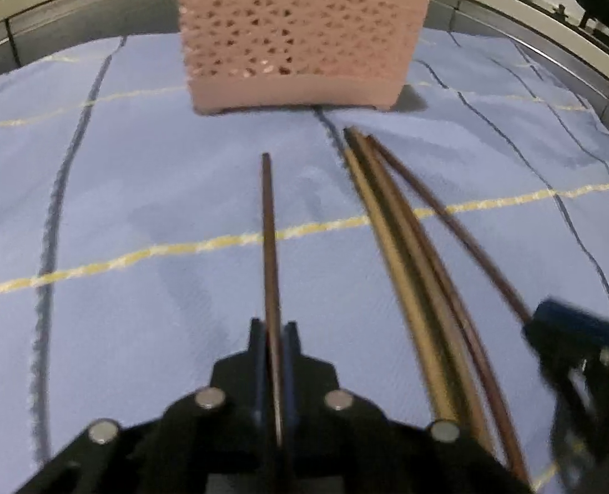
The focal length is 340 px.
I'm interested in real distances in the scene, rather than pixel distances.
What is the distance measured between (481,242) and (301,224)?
0.335ft

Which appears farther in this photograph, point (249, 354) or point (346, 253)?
point (346, 253)

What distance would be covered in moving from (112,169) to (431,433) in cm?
18.8

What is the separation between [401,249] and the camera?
16.1cm

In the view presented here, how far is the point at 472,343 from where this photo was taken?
135 mm

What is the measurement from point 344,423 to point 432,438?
2.1cm

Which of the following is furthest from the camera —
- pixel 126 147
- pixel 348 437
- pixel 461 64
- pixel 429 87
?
pixel 461 64

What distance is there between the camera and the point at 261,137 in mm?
199

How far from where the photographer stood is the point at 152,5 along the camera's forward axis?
468 mm

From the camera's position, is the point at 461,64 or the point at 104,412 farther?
the point at 461,64

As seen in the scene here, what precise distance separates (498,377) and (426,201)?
103 mm

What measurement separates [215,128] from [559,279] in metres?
0.235

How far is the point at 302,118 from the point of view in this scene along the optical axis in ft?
0.708

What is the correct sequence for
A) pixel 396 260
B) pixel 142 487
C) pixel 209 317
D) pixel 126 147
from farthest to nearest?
pixel 126 147, pixel 396 260, pixel 209 317, pixel 142 487

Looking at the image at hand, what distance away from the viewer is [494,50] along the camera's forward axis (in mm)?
436

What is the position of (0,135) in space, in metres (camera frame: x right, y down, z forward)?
(-0.228, -0.089, 0.173)

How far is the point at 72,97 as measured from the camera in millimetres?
209

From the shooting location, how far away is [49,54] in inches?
15.20

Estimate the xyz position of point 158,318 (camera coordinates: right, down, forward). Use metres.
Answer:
(-0.056, 0.028, 0.122)

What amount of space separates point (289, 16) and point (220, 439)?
204 mm

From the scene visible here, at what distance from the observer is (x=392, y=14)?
179 mm

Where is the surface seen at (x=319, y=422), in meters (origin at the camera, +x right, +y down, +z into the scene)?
(0.004, 0.041, 0.073)

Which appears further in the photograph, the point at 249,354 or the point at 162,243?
the point at 162,243
